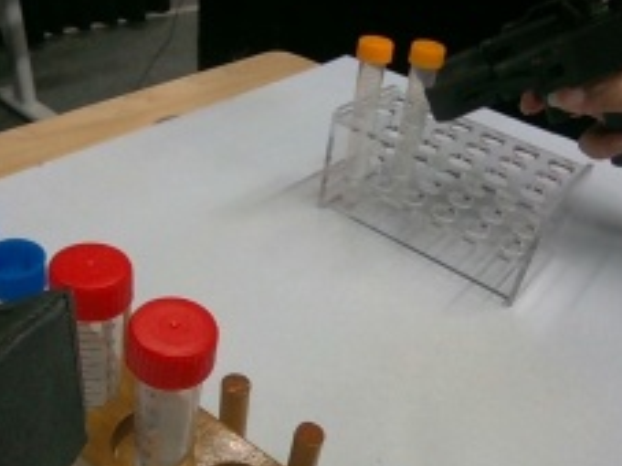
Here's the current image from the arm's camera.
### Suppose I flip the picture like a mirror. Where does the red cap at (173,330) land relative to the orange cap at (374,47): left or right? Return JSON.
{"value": "right"}

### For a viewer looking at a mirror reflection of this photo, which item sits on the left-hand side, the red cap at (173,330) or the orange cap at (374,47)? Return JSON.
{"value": "the orange cap"}

